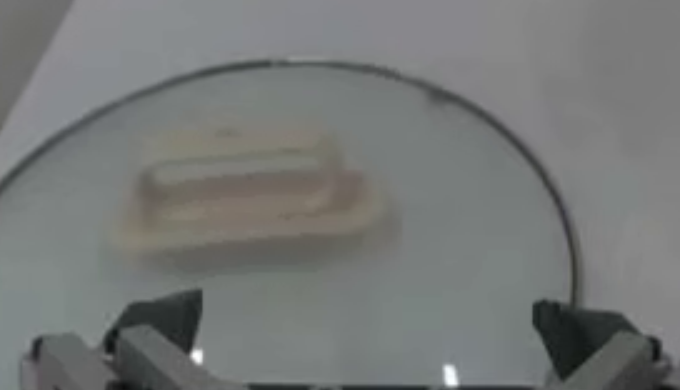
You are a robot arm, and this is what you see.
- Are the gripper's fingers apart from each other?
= Yes, they are apart.
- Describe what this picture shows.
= A round, clear lid with a dark rim and a pale, cream-coloured handle lies on a light surface, with two dark-tipped gripper fingers at the bottom of the view.
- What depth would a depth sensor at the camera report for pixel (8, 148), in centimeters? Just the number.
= 43.7
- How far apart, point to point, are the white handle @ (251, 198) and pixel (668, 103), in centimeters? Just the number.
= 23.2
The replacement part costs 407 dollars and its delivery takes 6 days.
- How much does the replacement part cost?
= 407 dollars
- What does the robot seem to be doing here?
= It seems to be reaching toward a clear lid with its gripper open, perhaps to grasp the handle.
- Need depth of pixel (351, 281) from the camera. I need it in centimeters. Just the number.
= 35.5
